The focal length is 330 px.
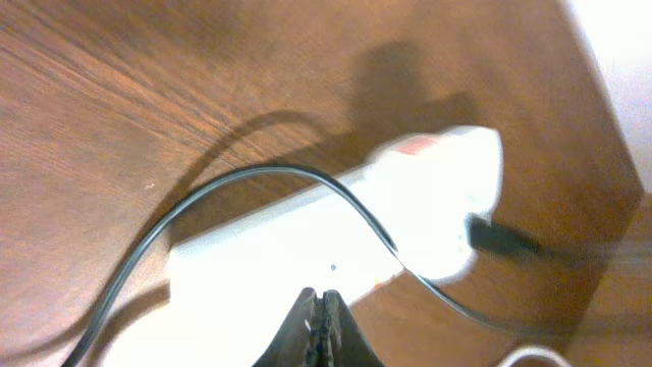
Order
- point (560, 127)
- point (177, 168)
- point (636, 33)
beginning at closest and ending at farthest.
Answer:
point (177, 168)
point (636, 33)
point (560, 127)

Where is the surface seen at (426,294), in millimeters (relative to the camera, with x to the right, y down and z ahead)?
(81, 87, 258)

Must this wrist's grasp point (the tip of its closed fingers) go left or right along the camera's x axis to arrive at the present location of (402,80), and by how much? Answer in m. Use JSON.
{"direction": "right", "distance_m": 0.048}

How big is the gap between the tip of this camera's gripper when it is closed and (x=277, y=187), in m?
0.087

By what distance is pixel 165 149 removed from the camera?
0.141 m

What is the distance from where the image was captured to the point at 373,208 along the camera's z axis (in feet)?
0.634

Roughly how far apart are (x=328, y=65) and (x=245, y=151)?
0.062 meters

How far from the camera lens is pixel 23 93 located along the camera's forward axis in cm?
11.4

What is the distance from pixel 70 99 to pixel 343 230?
14.3 centimetres

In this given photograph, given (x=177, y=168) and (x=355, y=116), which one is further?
(x=355, y=116)

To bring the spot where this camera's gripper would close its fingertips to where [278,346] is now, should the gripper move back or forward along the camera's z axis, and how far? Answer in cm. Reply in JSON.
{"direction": "back", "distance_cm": 3.4}

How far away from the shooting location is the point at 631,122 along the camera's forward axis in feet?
1.149

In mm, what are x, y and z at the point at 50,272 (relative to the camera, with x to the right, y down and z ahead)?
(-108, 36, 130)

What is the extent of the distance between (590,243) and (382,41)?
0.406 meters

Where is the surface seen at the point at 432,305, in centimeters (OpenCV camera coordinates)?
(8.8, 9.9, 26.6)

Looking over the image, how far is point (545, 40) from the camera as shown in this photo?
26.5 cm

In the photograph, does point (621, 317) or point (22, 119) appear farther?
point (621, 317)

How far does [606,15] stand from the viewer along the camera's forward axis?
0.257m

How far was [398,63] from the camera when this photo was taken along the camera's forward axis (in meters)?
0.195

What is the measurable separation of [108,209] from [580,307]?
550 millimetres

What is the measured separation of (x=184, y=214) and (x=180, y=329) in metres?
0.060

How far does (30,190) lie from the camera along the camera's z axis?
0.121 metres

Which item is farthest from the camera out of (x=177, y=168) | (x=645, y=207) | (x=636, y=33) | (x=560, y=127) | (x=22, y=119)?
(x=645, y=207)

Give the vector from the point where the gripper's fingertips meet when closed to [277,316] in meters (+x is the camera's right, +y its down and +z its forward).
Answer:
(-0.026, 0.041, 0.093)

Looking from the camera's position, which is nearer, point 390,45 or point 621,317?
point 390,45

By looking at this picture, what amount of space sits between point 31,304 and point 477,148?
9.32 inches

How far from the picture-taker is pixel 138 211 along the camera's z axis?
141mm
